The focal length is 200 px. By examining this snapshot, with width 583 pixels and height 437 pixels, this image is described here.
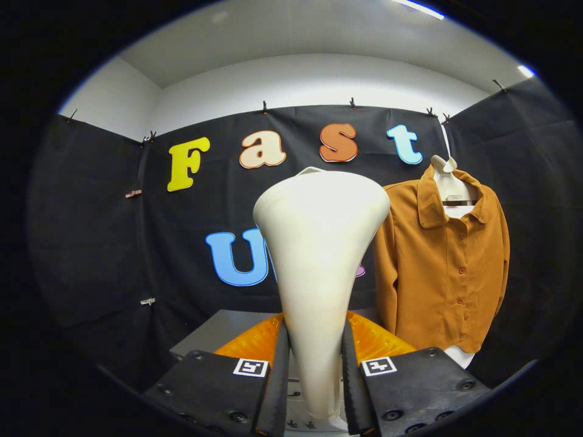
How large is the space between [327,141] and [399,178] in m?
0.442

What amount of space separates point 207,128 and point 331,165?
0.749m

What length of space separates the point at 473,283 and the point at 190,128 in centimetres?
148.7

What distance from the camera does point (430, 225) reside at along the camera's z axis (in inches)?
13.82

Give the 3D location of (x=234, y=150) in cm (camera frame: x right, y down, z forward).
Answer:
(-30.5, -40.9, 96.1)

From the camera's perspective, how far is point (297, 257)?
112 mm

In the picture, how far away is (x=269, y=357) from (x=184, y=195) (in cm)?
108.2

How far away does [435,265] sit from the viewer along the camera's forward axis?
345 mm

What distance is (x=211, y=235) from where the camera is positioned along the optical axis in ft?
3.145

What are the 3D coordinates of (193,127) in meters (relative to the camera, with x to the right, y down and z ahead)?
(-0.607, -0.628, 0.972)

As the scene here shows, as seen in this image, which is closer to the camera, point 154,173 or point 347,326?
point 347,326

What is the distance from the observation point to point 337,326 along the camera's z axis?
10.0cm

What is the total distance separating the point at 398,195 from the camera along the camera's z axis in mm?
392

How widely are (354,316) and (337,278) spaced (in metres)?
0.041

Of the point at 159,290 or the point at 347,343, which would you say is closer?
the point at 347,343

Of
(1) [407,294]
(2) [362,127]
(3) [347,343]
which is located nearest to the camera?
(3) [347,343]

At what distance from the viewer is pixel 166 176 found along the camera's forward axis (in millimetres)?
967

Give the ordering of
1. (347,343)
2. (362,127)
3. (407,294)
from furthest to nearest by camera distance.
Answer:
(362,127) → (407,294) → (347,343)

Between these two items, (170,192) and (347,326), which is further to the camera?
(170,192)

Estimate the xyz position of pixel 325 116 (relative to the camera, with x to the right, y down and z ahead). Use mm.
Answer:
(166, -646, 952)

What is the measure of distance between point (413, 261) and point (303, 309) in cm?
36.0

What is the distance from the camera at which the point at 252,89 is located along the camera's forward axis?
1.001 m

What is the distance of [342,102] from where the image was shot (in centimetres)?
96.8
